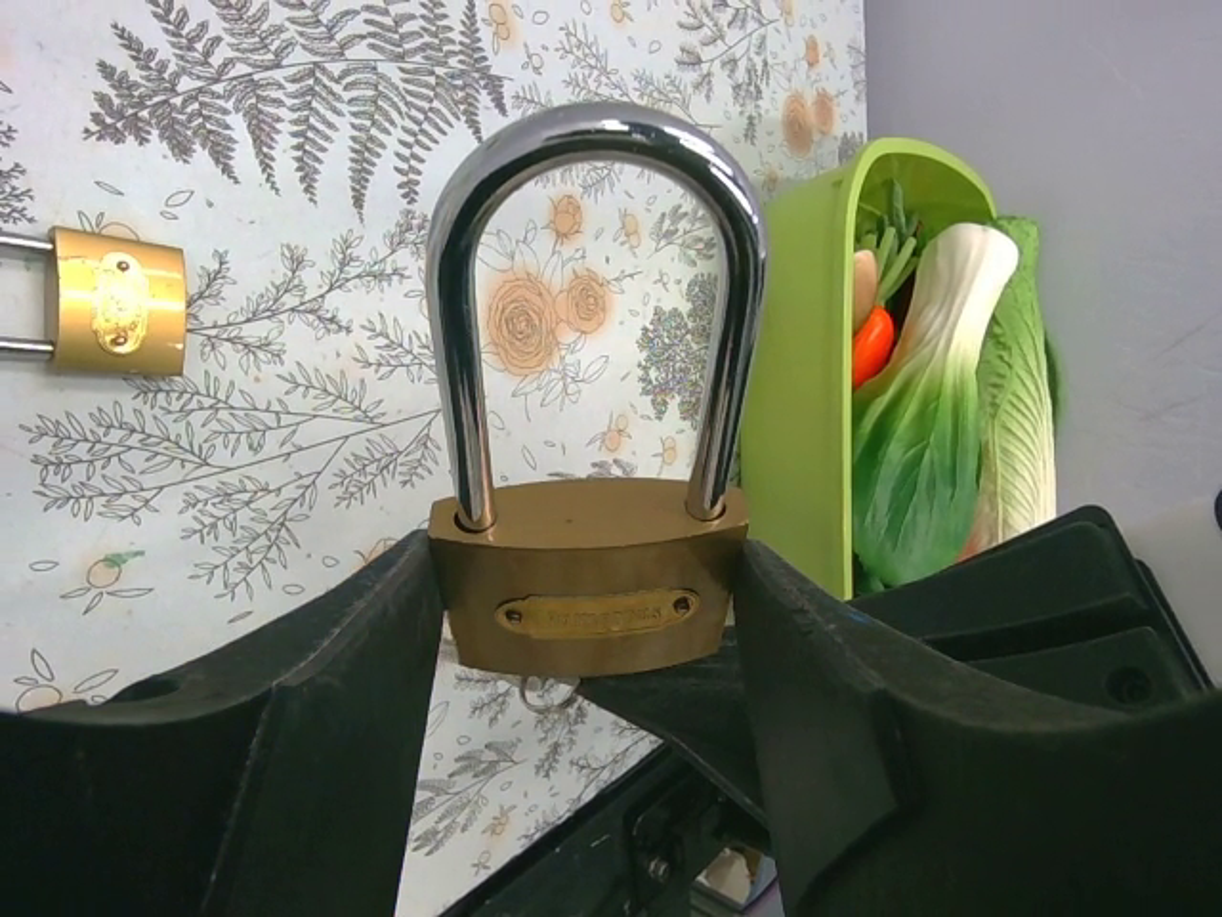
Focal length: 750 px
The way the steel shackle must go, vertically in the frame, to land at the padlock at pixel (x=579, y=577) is down.
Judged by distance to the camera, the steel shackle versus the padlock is closer.
